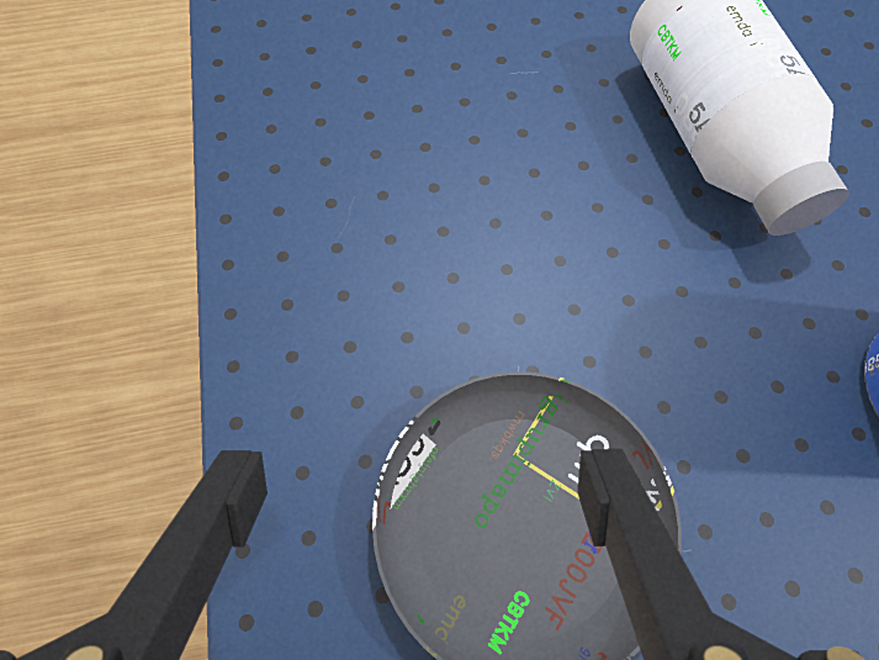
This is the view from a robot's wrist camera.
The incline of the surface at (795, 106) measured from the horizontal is 30°.
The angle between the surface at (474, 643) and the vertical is 55°.
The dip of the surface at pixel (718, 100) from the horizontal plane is 54°.
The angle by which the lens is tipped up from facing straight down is 23°.
